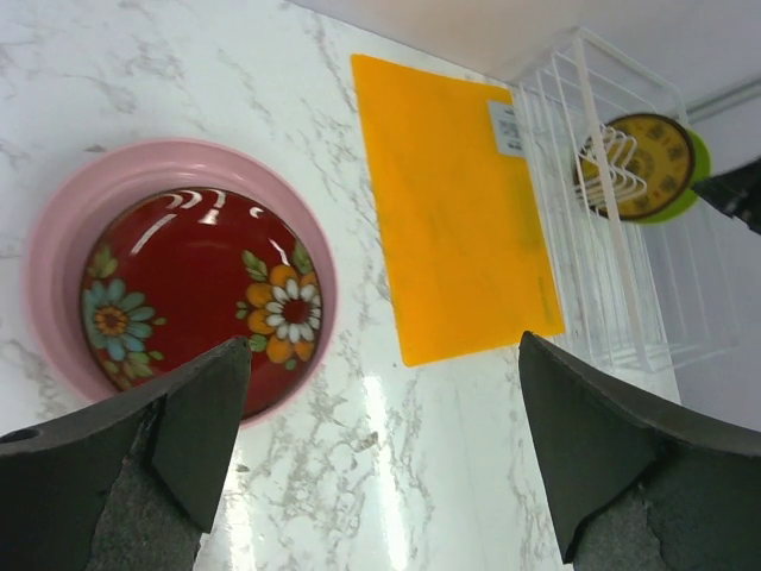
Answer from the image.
Cropping away the half of the image with the dark red flowered plate at (x=194, y=267), which half would be kept, right or left? right
If the hand sits mid-frame, which side of it, left or right, has less room to spare because of the pink plate at (x=131, y=173)? left
